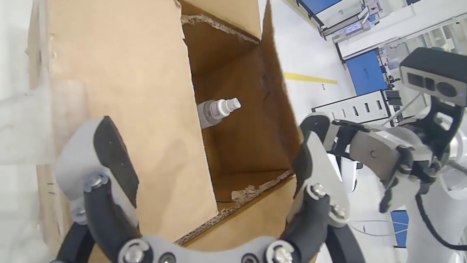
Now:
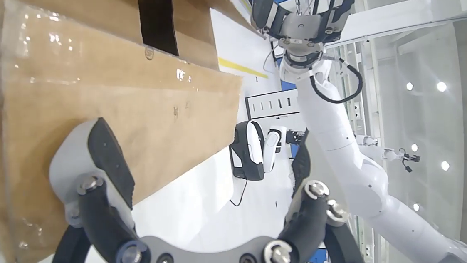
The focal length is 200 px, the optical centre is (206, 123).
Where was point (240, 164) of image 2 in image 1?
hidden
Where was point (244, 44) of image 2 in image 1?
[305, 51]
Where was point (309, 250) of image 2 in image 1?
on the gripper
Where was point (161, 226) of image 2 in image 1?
hidden
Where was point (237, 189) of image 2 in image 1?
hidden
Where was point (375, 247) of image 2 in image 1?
out of view
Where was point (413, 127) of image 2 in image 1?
out of view
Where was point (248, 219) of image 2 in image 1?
hidden
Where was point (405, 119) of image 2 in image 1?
out of view
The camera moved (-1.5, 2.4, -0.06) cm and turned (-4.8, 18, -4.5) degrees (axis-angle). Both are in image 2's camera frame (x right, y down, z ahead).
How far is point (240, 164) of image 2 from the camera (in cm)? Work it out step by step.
Match in image 1: hidden, so can't triangulate
Estimated depth ≈ 230.4 cm
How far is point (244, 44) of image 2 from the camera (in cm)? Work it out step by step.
Match in image 1: (305, 51)
Lens distortion: small
With the camera's turn undone = (305, 51) rotated by (4.8, -18, 4.5) degrees = (243, 45)
Shift in x = 243 − 244 = -1 px, too small to triangulate
Estimated depth ≈ 354.3 cm
